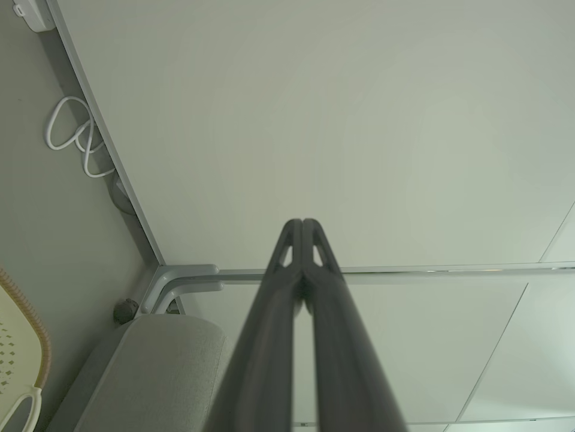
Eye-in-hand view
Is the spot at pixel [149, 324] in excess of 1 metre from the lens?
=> No.
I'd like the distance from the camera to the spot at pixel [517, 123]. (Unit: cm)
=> Somewhere near 60.2 centimetres.
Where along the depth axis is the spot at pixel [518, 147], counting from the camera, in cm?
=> 63.3 centimetres.
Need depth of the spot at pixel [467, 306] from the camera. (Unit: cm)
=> Roughly 94.1 centimetres.
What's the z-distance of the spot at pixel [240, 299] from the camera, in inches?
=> Close to 40.8 inches.
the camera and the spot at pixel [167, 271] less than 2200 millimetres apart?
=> Yes.
